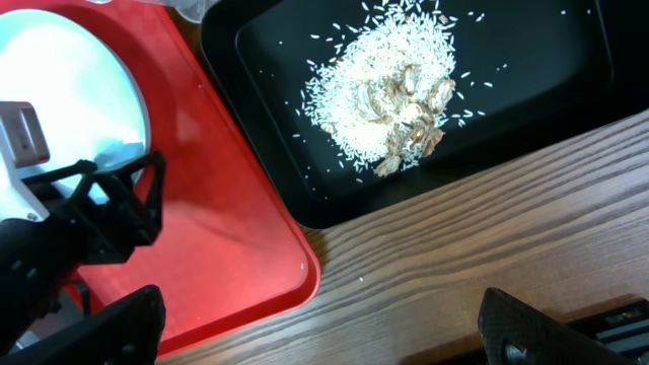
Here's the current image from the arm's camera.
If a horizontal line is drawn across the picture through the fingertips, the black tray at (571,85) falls above it.
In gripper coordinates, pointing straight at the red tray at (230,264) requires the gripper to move down.
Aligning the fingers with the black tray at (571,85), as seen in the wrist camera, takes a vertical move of 0.04 m up.
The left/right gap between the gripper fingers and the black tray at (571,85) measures 0.18 m right.
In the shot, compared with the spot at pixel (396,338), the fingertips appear higher.
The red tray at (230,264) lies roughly 0.27 m from the fingertips.
